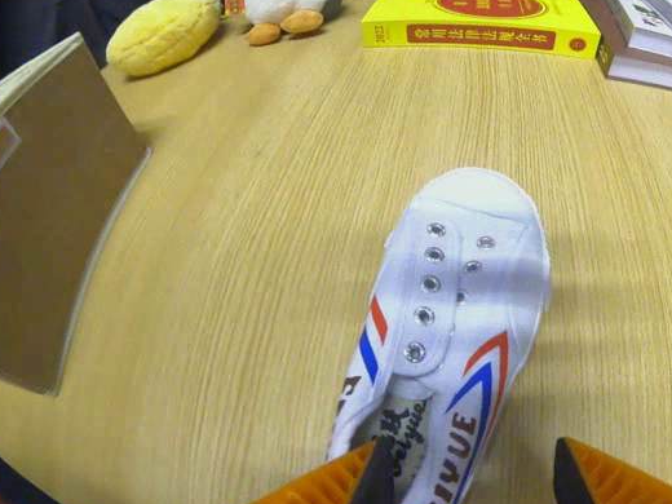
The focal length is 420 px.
(1) which is nearer, the yellow book at pixel [480, 20] or the surface at [627, 40]
Solution: the surface at [627, 40]
(2) Checking: how far is the surface at [206, 277] from the yellow book at pixel [480, 20]? Spell it out.
Solution: fifteen inches
(3) Give me the depth of the surface at [502, 70]. Spell it out.
Solution: fourteen inches
